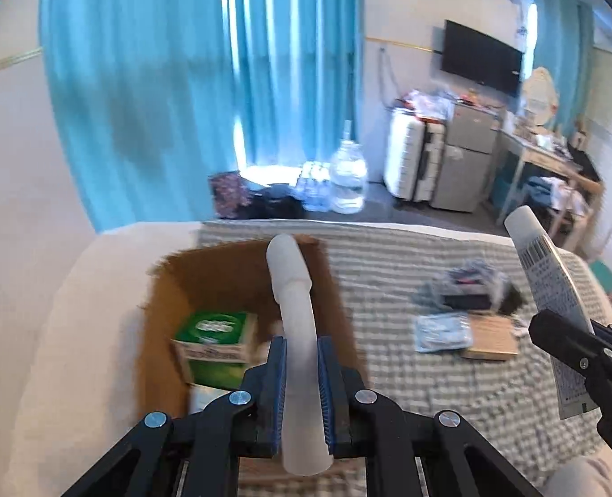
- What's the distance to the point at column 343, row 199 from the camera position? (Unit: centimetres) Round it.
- Approximately 163 cm.
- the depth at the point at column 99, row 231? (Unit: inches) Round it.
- Approximately 26 in.
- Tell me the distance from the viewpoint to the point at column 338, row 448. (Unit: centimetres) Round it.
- Approximately 6 cm.
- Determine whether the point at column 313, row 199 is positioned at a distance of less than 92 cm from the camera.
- No.
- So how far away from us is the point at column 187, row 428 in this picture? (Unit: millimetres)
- Approximately 63 mm.
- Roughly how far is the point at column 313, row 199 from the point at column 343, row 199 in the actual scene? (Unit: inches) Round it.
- Approximately 7 in.
